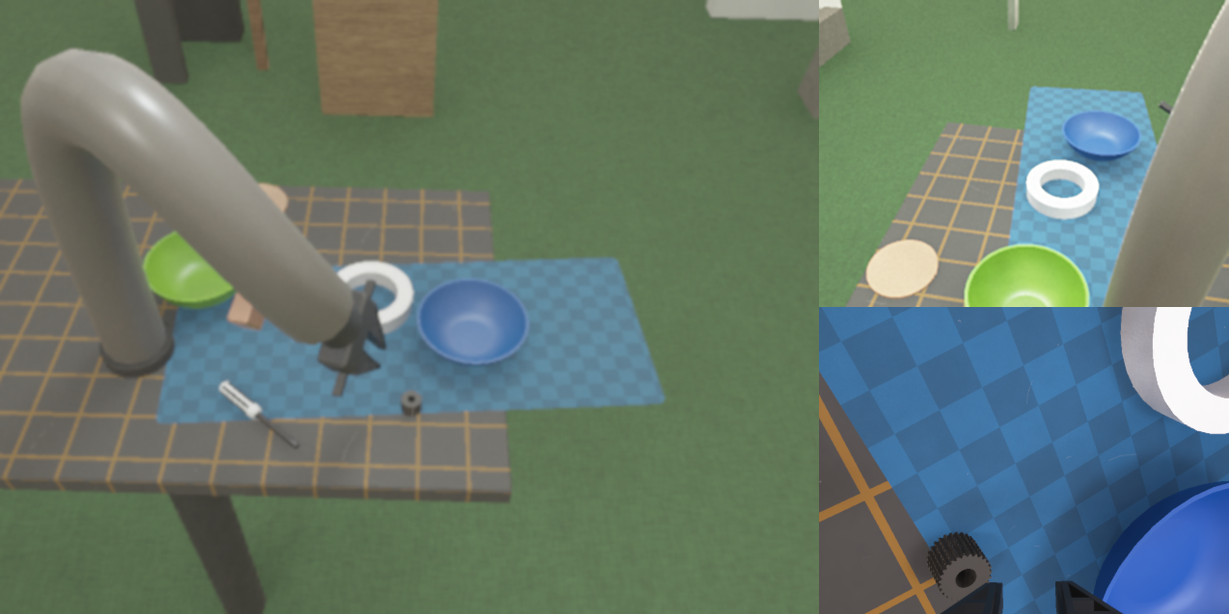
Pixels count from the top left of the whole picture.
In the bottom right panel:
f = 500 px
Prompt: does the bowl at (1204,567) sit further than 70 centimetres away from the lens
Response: no

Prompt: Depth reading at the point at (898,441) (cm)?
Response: 21.1 centimetres

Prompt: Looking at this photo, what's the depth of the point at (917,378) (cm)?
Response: 20.4 centimetres

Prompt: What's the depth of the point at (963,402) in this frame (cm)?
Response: 21.6 centimetres

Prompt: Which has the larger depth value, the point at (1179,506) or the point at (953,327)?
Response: the point at (1179,506)

